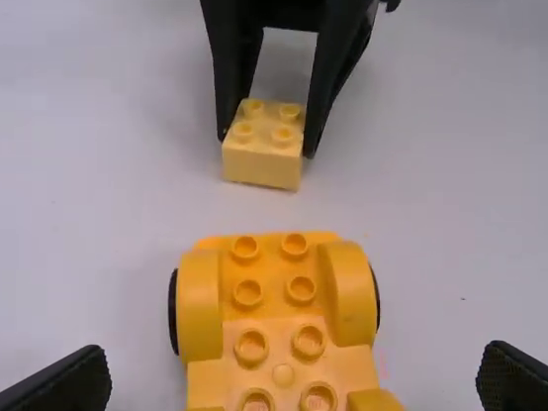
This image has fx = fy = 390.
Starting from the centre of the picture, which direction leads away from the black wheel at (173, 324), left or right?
right
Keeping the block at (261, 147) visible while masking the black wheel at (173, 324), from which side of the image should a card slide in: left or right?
left
